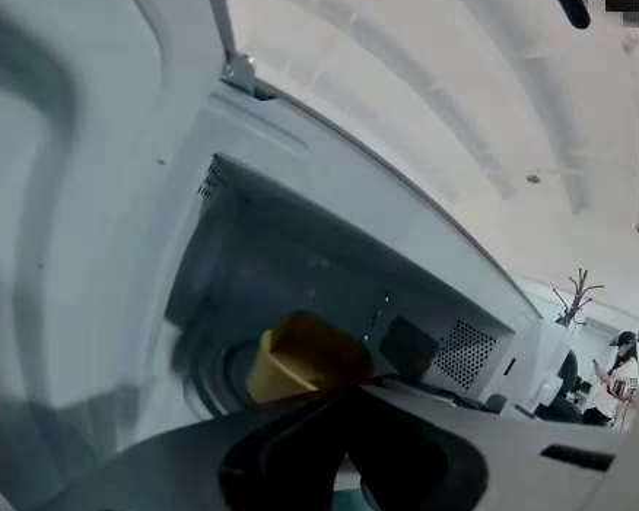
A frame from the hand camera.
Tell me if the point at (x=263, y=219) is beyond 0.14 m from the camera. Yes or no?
yes
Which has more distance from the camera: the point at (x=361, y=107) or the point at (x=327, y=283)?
point at (x=361, y=107)
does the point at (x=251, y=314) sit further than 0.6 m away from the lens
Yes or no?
no
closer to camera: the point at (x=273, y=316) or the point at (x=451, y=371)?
point at (x=451, y=371)
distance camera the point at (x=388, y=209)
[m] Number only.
0.102
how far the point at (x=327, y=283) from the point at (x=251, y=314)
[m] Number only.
0.134
